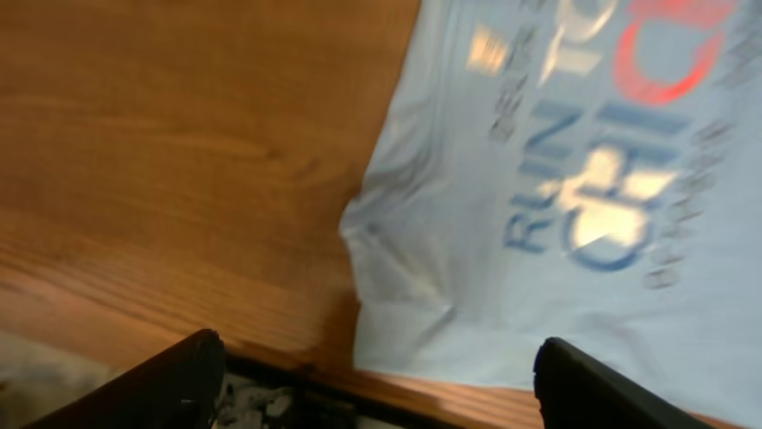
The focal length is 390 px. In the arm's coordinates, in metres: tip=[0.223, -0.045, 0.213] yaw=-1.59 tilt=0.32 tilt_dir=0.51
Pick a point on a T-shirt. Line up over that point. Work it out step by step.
T-shirt: pixel (554, 213)
Going straight down, the gripper lands at: (427, 207)
Gap right in the picture ~ 0.097 m
Gap up in the picture ~ -0.001 m
Picture right, in the arm's axes = (cos(yaw), sin(yaw)) = (cos(-1.59), sin(-1.59)) = (-0.019, -1.000)
Picture up, in the arm's axes = (-sin(yaw), cos(yaw)) = (1.000, -0.019)
Move = gap right * picture right + gap up * picture up = 0.097 * (-0.019, -1.000) + (-0.001) * (1.000, -0.019) = (-0.003, -0.097) m
Target = tip + move = (0.223, -0.045) + (-0.003, -0.097) = (0.220, -0.142) m
Distance to move = sqrt((-0.003)**2 + (-0.097)**2) = 0.097 m
Lined up to begin with (within 0.02 m)? 0.097 >= 0.02, so no
